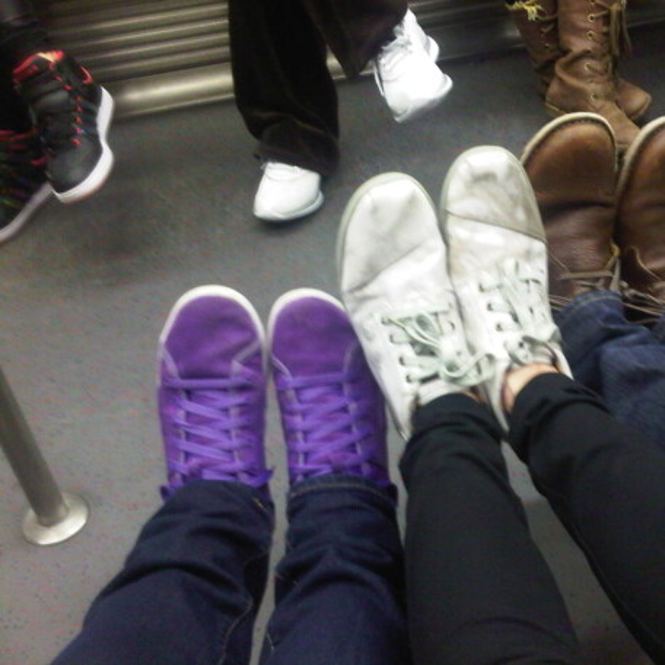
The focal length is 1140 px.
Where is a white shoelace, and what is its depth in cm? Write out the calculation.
Location: (435, 349)
Edges: (385, 315), (480, 382)
Size in pixels = √((480 − 385)² + (382 − 315)²) = 116 px
True size ≈ 10.1 cm
Depth = focal length × true size ÷ size in pixels = 1140 × 10.1 ÷ 116 = 99.3 cm
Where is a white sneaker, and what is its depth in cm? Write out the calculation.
Location: (499, 264)
Edges: (479, 148), (508, 428)
Size in pixels = √((508 − 479)² + (428 − 148)²) = 281 px
True size ≈ 26.1 cm
Depth = focal length × true size ÷ size in pixels = 1140 × 26.1 ÷ 281 = 105.9 cm
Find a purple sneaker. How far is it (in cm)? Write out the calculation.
Location: (212, 390)
Edges: (210, 286), (215, 479)
Size in pixels = √((215 − 210)² + (479 − 286)²) = 193 px
True size ≈ 17.4 cm
Depth = focal length × true size ÷ size in pixels = 1140 × 17.4 ÷ 193 = 102.8 cm
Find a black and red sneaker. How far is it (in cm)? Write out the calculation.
Location: (69, 121)
Edges: (47, 53), (89, 194)
Size in pixels = √((89 − 47)² + (194 − 53)²) = 147 px
True size ≈ 17.1 cm
Depth = focal length × true size ÷ size in pixels = 1140 × 17.1 ÷ 147 = 132.6 cm
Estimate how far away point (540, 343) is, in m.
0.98
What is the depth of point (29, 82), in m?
1.32
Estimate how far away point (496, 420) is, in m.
0.96
